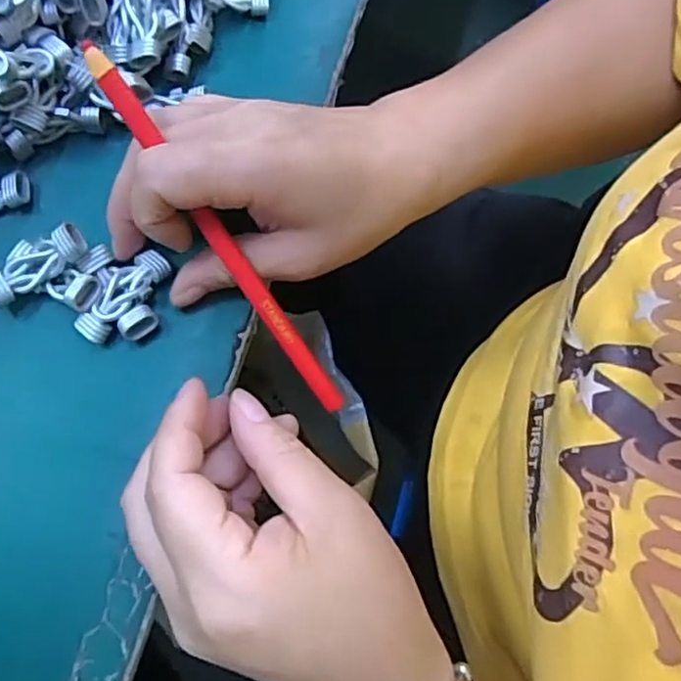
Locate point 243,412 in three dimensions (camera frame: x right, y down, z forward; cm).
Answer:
(-3.6, 2.5, 22.3)

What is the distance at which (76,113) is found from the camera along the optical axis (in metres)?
0.268

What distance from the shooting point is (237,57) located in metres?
0.302

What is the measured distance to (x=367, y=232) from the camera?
246 mm

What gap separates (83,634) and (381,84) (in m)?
1.098

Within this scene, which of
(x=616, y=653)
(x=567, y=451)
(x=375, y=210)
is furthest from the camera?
(x=375, y=210)

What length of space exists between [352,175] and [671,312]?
0.110 metres

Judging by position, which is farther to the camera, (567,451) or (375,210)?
(375,210)

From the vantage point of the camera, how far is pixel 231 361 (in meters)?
0.264

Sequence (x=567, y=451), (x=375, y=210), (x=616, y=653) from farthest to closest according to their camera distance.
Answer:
(x=375, y=210), (x=567, y=451), (x=616, y=653)

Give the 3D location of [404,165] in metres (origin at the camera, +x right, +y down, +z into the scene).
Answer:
(0.023, -0.068, 0.247)

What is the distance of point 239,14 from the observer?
0.993 ft

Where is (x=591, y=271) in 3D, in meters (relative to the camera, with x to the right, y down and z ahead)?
(0.086, -0.025, 0.239)

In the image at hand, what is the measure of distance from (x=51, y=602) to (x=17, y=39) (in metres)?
0.228

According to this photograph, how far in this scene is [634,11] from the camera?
282 millimetres

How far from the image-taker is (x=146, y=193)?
0.692 ft

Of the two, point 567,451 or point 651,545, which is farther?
point 567,451

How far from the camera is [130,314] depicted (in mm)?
250

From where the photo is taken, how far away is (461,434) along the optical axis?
362 millimetres

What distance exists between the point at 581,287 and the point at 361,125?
101 millimetres

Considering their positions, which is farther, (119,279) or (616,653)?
(119,279)

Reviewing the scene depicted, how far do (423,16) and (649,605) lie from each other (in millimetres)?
1187

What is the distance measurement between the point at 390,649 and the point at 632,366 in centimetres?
11.3
